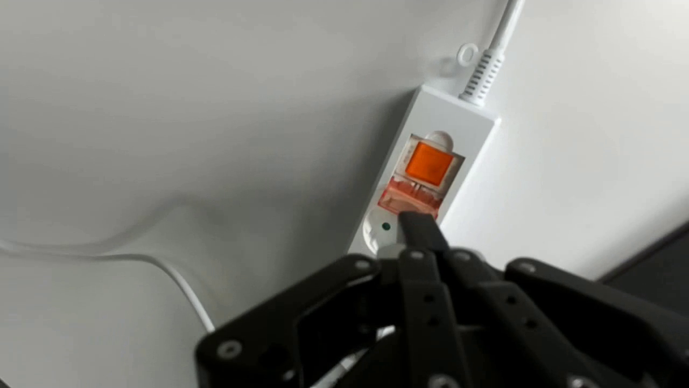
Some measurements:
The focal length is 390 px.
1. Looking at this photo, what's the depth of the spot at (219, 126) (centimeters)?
29.6
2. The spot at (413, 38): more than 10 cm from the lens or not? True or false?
True
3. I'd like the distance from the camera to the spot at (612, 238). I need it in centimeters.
24.8
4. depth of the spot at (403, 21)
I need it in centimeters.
24.1
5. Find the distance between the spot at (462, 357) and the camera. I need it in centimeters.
7.5
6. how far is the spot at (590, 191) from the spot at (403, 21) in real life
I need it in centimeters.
15.5
